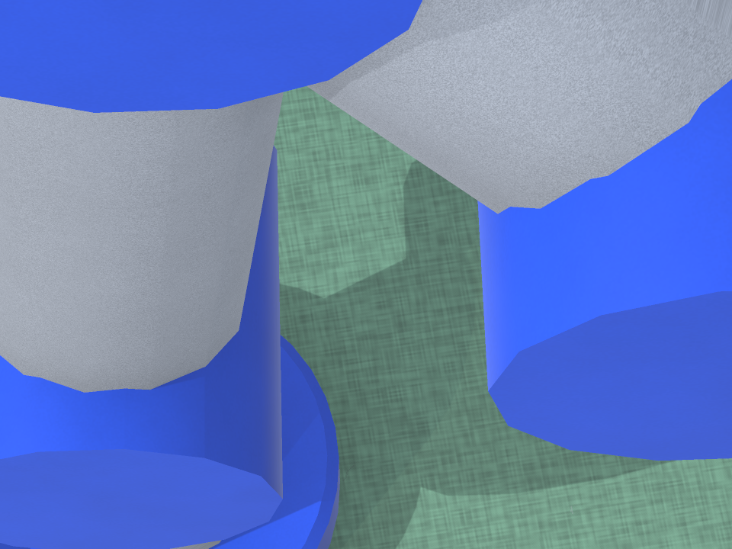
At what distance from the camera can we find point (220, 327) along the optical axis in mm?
592

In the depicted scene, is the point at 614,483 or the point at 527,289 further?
the point at 614,483

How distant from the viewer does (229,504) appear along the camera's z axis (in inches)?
25.03

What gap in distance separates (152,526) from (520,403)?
22.6 cm

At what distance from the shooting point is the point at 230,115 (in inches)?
18.22

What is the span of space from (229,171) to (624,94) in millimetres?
114

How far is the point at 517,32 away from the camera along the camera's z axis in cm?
39.4

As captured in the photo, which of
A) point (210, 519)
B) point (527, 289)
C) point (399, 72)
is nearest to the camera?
point (399, 72)

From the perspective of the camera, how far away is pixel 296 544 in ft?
2.50

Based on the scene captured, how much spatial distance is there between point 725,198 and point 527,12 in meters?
0.05

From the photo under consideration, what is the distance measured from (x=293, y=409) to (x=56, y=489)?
0.571 feet

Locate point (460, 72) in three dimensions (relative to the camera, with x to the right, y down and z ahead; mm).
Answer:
(17, -36, 397)

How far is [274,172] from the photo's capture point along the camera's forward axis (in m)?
0.67

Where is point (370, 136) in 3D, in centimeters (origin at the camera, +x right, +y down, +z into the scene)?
(0.2, -5.3, 86.0)

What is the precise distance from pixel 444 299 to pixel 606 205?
41.8cm

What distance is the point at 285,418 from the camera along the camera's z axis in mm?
779

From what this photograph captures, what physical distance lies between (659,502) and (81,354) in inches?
11.87

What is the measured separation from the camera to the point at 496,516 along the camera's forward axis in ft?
2.63

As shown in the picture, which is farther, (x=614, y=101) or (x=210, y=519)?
(x=210, y=519)

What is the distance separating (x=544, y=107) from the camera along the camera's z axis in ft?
1.33

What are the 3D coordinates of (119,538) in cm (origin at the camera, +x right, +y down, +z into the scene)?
(-7.3, 7.9, 66.5)

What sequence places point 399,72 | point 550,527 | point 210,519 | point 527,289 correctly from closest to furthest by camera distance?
point 399,72 → point 527,289 → point 210,519 → point 550,527
